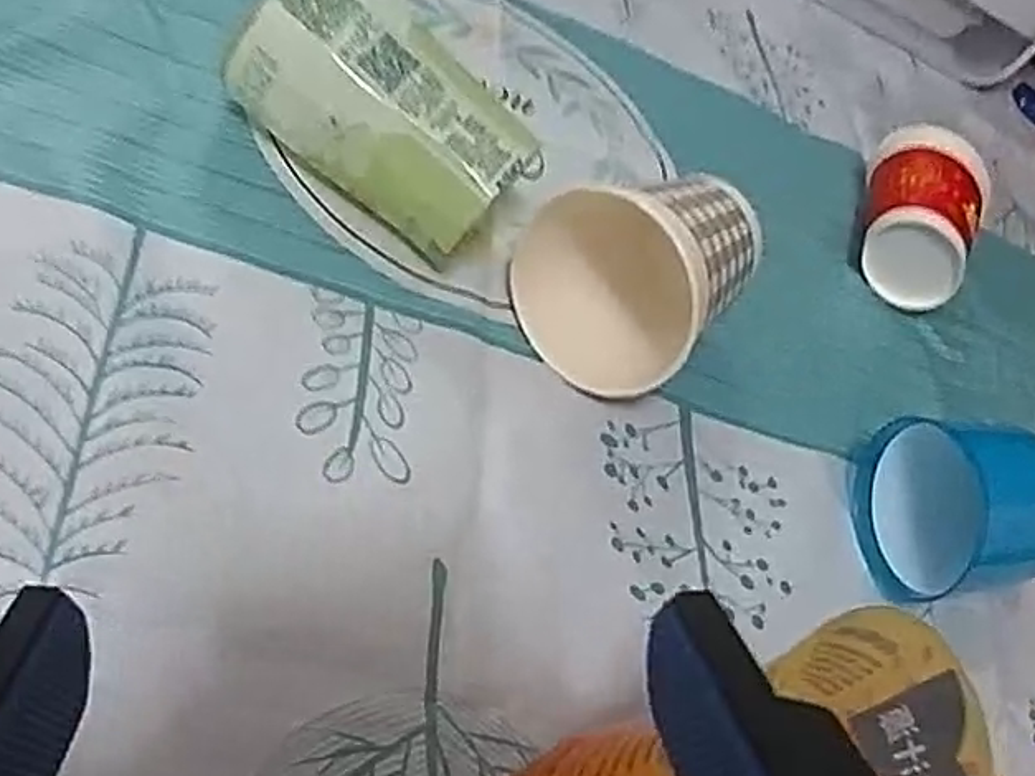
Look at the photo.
> In this photo, which edge of the green cup located at <383, 114> faces toward the checked paper cup located at <631, 288>: right or left?
right
> Which side of the green cup located at <383, 114>, left or right from the camera's view, is farther from the blue cup located at <961, 511> for a hand to reach in?
left
> Looking through the camera, which side of the red cup located at <920, 213> does the checked paper cup located at <631, 288> sit on, left or right?
left
> To keep the blue cup located at <961, 511> in view, which half of the photo should you cover, the right or left?
left
> With a gradient filter shading the upper part of the frame, which of the green cup located at <383, 114> or the checked paper cup located at <631, 288> receives heavier shading?
the green cup
